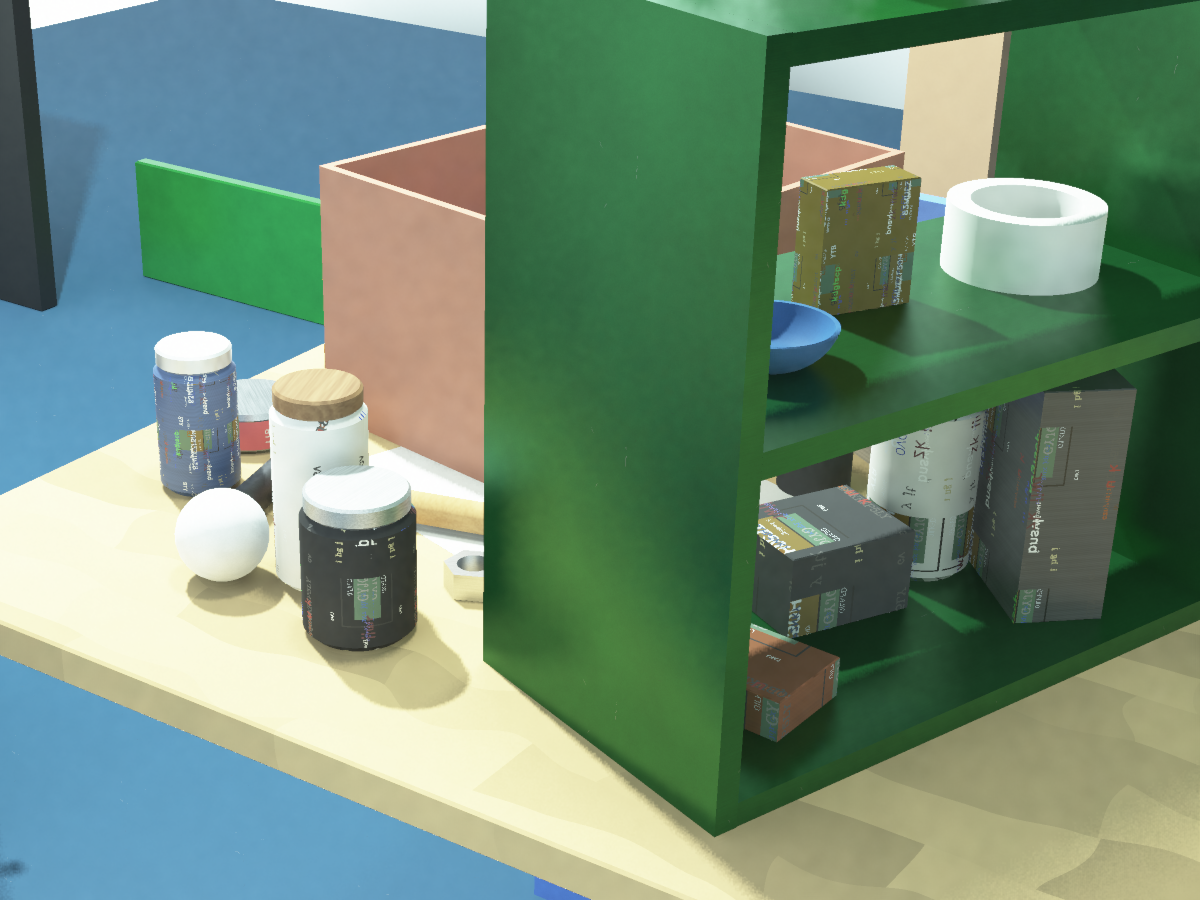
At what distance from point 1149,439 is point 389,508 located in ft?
1.795

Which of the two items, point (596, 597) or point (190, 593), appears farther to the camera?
point (190, 593)

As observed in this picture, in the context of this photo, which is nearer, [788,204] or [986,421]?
[986,421]

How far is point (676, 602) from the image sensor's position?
43.76 inches

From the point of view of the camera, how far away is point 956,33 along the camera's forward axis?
102.1 centimetres

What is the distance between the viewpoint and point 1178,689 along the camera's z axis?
4.273 ft

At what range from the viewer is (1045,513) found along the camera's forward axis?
4.292 feet

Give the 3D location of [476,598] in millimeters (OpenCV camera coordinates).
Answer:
(-88, 105, 1381)

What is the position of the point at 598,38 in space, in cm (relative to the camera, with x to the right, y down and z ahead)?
(-0.1, -22.2, 104.8)

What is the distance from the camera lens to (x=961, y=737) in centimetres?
124.1

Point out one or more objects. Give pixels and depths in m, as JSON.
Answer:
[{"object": "jar", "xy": [196, 413], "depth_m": 1.485}, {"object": "box", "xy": [829, 561], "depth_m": 1.304}]

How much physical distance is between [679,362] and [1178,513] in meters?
0.506

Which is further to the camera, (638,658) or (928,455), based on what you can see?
(928,455)

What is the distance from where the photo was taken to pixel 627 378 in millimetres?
1099

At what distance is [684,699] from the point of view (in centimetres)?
112.8

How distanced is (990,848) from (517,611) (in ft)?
1.091

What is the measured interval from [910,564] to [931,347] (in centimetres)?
20.7

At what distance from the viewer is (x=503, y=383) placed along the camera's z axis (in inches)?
47.50
